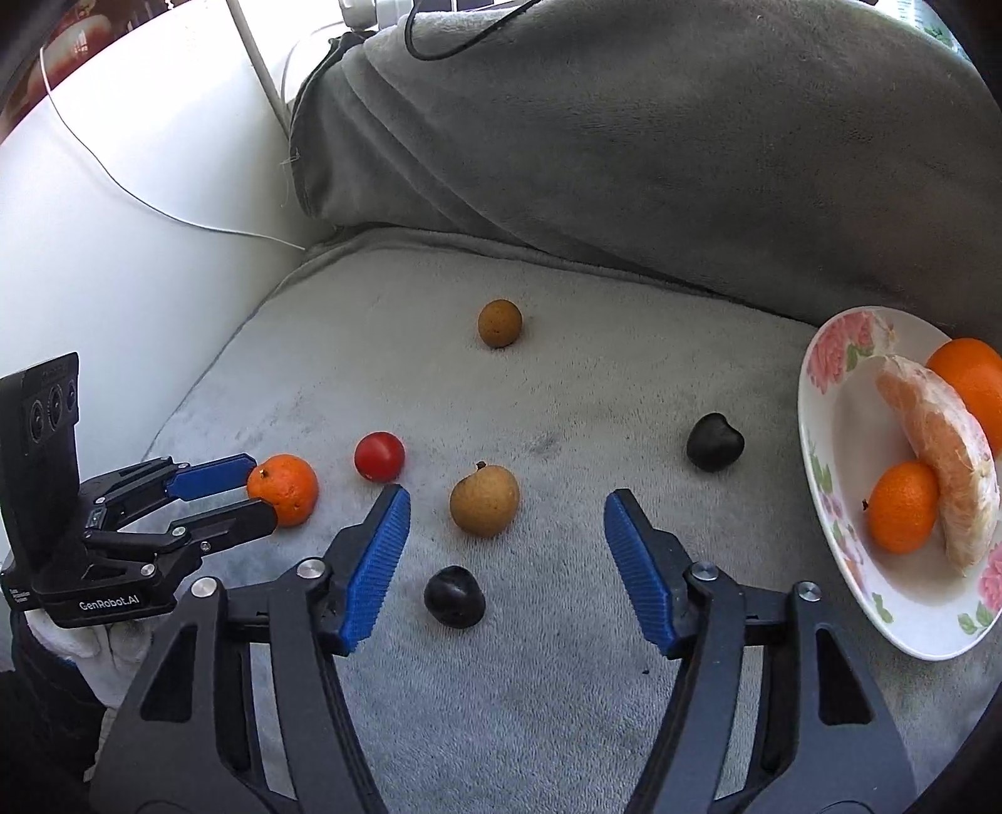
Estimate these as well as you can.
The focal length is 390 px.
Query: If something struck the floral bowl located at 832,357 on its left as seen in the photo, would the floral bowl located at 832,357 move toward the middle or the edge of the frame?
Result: the edge
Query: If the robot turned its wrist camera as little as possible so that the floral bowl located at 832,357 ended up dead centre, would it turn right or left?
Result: right
